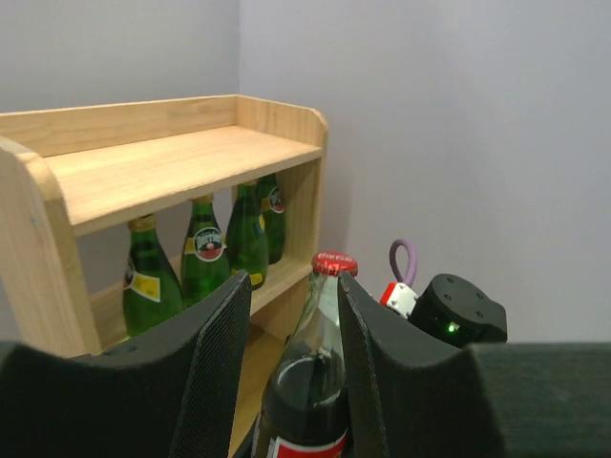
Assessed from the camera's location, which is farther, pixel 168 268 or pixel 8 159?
pixel 168 268

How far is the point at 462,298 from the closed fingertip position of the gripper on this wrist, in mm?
204

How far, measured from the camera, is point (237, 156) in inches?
19.70

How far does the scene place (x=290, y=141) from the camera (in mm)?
594

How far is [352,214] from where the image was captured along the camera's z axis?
0.76 metres

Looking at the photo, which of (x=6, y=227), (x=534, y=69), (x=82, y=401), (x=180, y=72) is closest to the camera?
(x=82, y=401)

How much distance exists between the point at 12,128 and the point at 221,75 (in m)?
0.41

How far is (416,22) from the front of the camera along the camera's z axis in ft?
1.89

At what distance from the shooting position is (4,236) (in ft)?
1.23

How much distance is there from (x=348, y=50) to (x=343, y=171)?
0.22 metres

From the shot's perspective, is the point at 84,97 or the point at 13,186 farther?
the point at 84,97

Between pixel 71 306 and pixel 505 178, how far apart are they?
605mm

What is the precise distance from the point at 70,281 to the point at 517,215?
61.5cm

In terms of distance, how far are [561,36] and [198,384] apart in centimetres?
62.8

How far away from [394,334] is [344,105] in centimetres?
65.6

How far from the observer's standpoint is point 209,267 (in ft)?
1.59

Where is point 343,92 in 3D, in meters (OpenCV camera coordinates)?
(0.064, -0.257, 0.678)

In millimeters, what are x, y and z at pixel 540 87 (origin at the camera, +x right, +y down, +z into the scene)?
(331, -208, 526)

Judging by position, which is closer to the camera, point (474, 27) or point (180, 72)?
point (474, 27)

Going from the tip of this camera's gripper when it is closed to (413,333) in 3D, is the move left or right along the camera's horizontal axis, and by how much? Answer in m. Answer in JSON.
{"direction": "right", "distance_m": 0.031}

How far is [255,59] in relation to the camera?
75.0 cm

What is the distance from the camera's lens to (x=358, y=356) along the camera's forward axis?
7.7cm

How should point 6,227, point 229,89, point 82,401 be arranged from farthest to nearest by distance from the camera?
1. point 229,89
2. point 6,227
3. point 82,401

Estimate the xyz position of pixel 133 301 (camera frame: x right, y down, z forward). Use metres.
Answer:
(-0.192, 0.074, 0.408)

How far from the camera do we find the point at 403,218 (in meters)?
0.70

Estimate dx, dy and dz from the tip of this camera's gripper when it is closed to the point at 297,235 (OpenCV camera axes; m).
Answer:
(-0.013, -0.016, 0.519)

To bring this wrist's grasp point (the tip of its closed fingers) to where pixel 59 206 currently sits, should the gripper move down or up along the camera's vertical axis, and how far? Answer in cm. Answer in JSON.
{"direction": "up", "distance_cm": 4.0}
